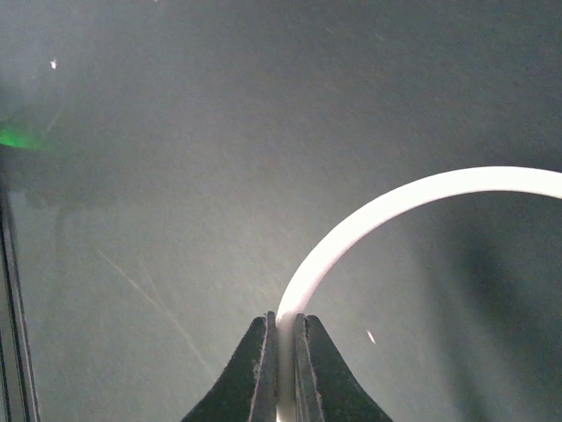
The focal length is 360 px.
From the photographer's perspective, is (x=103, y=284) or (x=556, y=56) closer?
(x=556, y=56)

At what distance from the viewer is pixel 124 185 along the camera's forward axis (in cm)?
22.8

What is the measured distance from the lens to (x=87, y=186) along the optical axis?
25.1 cm

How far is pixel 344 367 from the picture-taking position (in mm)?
65

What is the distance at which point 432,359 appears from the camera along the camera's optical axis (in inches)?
5.03

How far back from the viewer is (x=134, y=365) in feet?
0.691

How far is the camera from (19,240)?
30.0 centimetres

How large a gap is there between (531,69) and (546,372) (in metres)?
0.097

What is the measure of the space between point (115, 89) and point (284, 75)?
5.43 inches

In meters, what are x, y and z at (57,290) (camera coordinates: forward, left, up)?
(0.262, 0.167, -0.059)

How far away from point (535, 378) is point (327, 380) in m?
0.092

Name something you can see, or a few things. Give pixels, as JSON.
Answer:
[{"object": "cable", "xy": [398, 205]}]

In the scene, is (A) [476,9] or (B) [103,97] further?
(B) [103,97]

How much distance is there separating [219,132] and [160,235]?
7.0 centimetres

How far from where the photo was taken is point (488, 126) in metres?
0.124

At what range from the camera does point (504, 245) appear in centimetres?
11.9

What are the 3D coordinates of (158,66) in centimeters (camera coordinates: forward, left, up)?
(22.0, 7.7, 9.0)

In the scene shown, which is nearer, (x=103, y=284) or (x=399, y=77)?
(x=399, y=77)
